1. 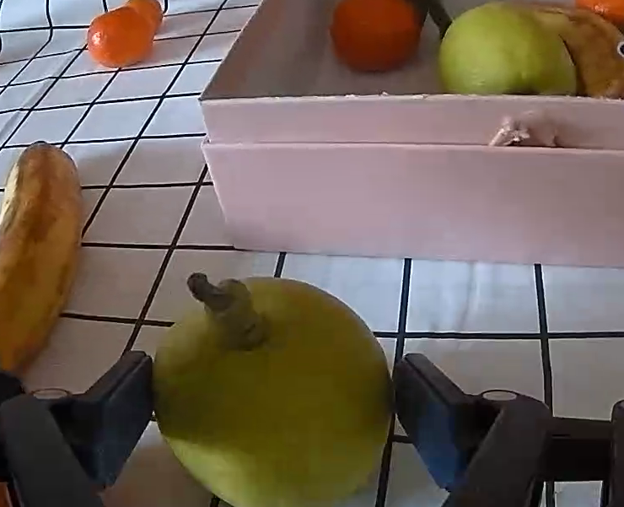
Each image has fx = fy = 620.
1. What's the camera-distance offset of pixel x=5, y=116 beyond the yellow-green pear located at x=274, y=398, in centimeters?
24.0 centimeters
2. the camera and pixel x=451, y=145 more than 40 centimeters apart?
No
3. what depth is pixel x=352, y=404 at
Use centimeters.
12.6 centimeters
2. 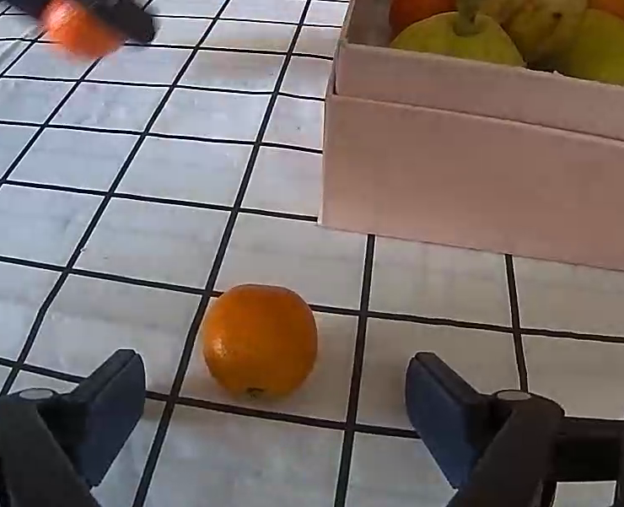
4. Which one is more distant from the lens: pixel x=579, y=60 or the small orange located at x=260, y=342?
Pixel x=579, y=60
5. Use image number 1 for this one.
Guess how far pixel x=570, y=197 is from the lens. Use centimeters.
18.9 centimeters
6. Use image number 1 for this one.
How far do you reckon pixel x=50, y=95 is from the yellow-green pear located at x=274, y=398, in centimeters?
32.3 centimeters
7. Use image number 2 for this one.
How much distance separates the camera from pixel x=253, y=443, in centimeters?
15.4 centimeters
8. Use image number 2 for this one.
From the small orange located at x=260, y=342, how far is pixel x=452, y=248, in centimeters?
8.5 centimeters
